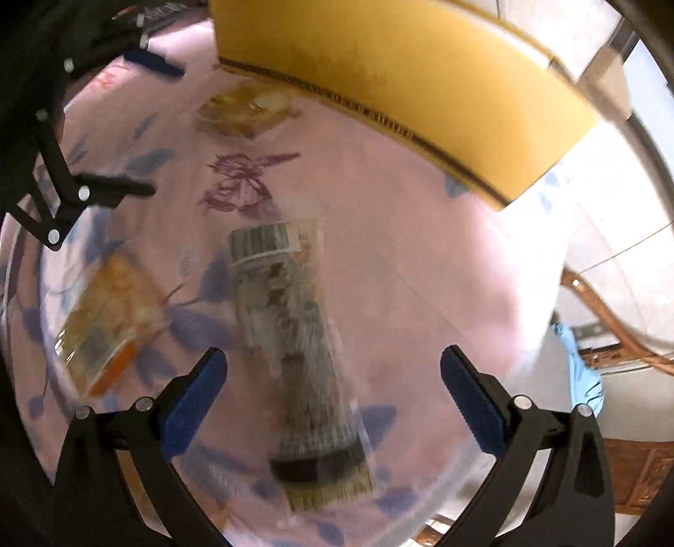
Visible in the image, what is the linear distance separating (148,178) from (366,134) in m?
0.160

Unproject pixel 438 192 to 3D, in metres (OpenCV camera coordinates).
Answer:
(0.068, -0.054, 0.155)

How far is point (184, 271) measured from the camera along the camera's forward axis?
0.125 meters

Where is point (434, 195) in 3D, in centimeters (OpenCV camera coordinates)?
(6.5, -5.1, 15.3)

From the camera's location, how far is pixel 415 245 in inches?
5.54

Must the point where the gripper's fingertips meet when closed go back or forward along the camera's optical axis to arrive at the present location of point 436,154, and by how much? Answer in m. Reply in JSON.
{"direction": "forward", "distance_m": 0.036}

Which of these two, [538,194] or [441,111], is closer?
[441,111]

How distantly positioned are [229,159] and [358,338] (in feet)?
0.445

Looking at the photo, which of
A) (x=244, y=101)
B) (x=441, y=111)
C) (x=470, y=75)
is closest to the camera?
(x=470, y=75)

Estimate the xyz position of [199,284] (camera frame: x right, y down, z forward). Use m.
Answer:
(-0.072, 0.005, 0.125)

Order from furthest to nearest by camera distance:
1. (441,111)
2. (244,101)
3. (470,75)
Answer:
(244,101) > (441,111) > (470,75)

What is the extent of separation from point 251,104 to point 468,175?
176 mm

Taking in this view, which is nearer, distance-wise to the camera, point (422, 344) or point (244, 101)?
point (422, 344)

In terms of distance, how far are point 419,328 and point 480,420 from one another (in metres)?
0.070

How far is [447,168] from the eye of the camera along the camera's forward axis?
0.166 m

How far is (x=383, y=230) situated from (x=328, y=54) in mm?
143

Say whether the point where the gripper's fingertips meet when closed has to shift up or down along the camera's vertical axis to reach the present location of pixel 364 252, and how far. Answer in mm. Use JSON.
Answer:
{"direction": "up", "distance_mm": 49}

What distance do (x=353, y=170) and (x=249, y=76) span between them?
15.7 centimetres

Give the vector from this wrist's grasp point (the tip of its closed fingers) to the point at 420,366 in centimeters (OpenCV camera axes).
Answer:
(4.6, 1.3, 0.1)

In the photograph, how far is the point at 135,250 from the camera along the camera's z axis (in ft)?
0.405

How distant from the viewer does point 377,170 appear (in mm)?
154

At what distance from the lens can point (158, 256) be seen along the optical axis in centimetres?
12.5

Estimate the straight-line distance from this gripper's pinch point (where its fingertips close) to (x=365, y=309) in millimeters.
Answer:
25

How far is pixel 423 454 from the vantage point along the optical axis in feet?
0.380

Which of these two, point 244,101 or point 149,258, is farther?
point 244,101

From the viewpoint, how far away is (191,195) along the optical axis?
0.137 meters

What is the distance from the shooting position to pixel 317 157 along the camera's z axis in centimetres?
15.3
